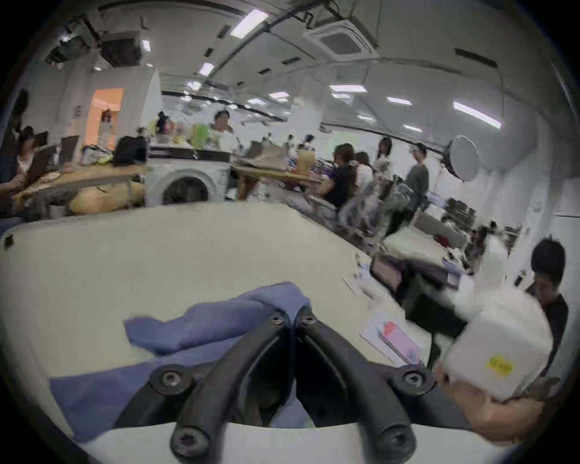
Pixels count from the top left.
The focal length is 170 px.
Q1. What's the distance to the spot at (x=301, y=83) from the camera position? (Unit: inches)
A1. It's roughly 204.8 in from the lens.

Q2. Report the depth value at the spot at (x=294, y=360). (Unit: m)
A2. Somewhere near 0.088 m.

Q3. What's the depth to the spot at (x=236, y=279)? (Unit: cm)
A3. 43.9 cm or so.

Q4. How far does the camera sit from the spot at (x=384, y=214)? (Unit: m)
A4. That's 1.789 m.

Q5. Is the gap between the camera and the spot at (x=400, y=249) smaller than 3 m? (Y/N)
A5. Y

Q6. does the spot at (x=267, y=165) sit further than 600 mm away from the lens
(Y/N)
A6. Y

